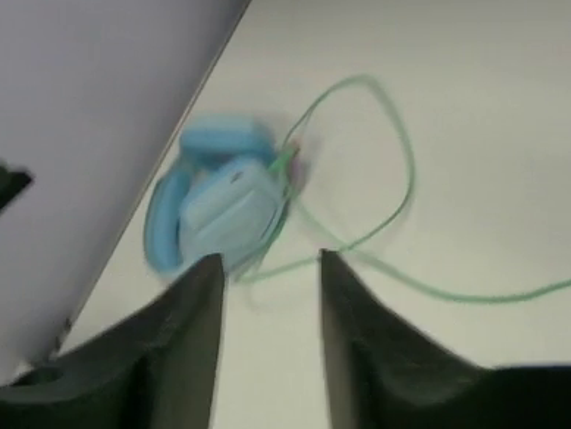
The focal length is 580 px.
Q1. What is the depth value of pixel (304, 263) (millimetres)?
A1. 588 mm

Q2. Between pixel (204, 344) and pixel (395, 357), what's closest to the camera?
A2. Pixel (395, 357)

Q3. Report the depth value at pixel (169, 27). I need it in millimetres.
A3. 842 mm

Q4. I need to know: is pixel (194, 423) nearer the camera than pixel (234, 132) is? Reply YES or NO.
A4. YES

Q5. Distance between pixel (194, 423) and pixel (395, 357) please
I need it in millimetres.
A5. 39 mm

